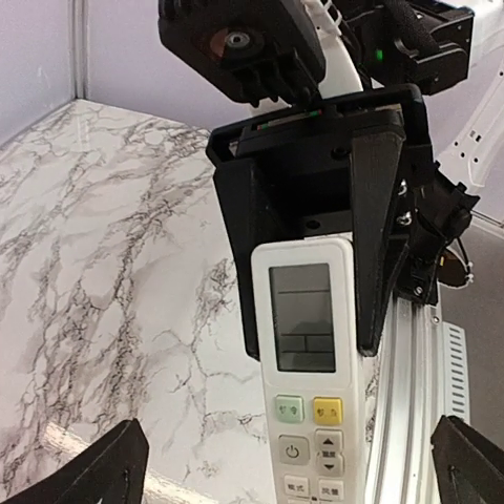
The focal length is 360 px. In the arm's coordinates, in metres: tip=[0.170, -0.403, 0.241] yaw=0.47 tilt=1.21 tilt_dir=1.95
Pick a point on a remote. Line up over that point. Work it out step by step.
Remote: at (303, 277)
Going straight down, the gripper lands at: (266, 467)
Gap right in the picture ~ 0.001 m
Gap up in the picture ~ 0.050 m
Picture right, in the arm's axes = (cos(yaw), sin(yaw)) = (cos(0.47), sin(0.47)) = (0.892, 0.453)
Picture up, in the arm's axes = (-sin(yaw), cos(yaw)) = (-0.453, 0.892)
Move = gap right * picture right + gap up * picture up = 0.001 * (0.892, 0.453) + 0.050 * (-0.453, 0.892) = (-0.022, 0.045) m
New position = tip + move = (0.170, -0.403) + (-0.022, 0.045) = (0.148, -0.358) m
Distance to move = sqrt((-0.022)**2 + 0.045**2) = 0.050 m
Already lined up (within 0.02 m)? 0.050 >= 0.02, so no
